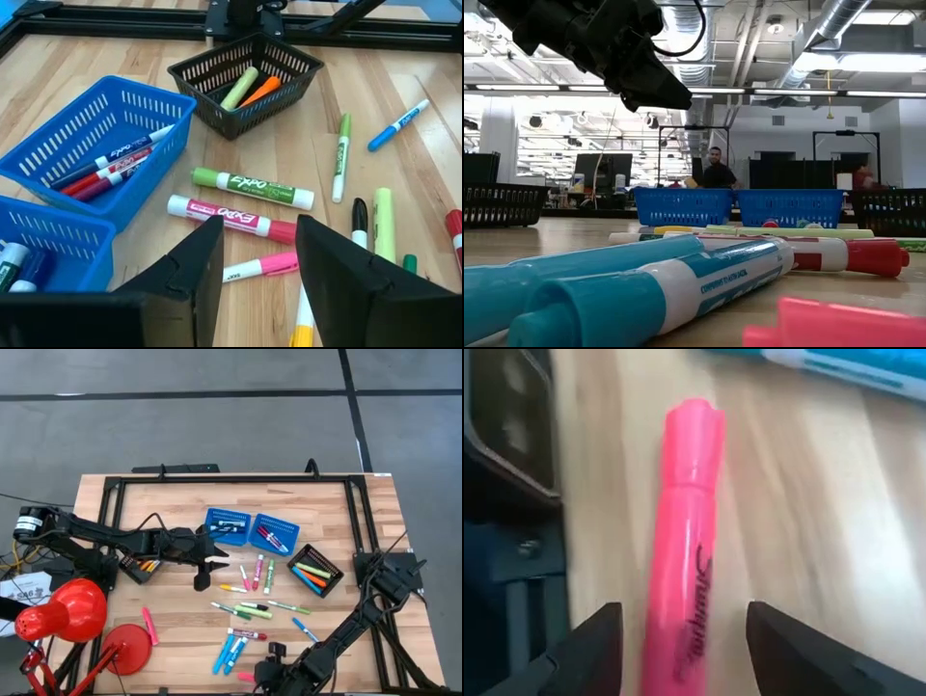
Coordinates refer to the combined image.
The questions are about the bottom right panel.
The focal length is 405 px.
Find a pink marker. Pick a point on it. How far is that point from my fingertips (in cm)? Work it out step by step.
Where the fingertips would meet: pixel (687, 616), depth ≈ 10.9 cm
Pink marker: pixel (682, 580), depth ≈ 10.7 cm
Forward = object depth - fingertip depth = 10.7 - 10.9 = -0.2 cm
Right of the fingertips ≈ -0.2 cm
Down from the fingertips ≈ -1.0 cm
Total distance = sqrt(forward^2 + right^2 + down^2) = sqrt((-0.2)^2 + (-0.2)^2 + (-1.0)^2) = 1.0 cm
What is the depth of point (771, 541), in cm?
11.4
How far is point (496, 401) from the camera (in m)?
0.099
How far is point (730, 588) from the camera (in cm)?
11.3
